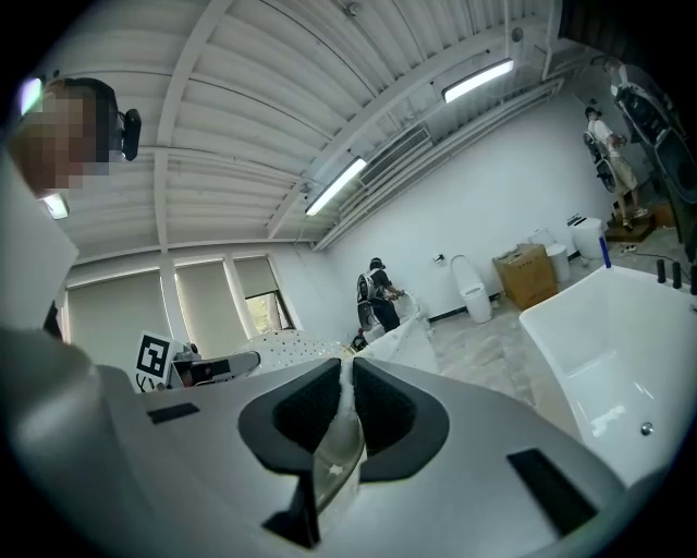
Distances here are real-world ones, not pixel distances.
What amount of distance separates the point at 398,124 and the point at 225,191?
2.571 metres

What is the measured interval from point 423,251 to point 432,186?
121.9cm

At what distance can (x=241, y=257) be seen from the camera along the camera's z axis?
8.881 ft

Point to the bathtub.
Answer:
[610, 349]

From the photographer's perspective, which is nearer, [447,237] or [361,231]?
[447,237]

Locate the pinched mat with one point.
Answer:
[345, 397]

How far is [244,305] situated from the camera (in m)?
2.378

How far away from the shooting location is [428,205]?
2710 mm

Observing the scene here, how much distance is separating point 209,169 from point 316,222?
236.8 cm

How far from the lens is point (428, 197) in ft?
8.800

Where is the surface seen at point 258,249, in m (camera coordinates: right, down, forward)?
(-1.678, -0.503, 2.990)

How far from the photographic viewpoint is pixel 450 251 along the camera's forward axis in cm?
260.7

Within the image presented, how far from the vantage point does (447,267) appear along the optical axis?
2.675m

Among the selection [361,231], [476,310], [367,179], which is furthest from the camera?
[361,231]

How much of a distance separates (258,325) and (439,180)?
4.118 meters

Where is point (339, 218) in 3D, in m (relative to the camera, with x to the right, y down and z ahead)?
(-0.121, -1.335, 3.782)

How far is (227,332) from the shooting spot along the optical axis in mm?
2115

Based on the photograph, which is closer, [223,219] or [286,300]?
[223,219]

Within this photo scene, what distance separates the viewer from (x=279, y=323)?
114.08 inches
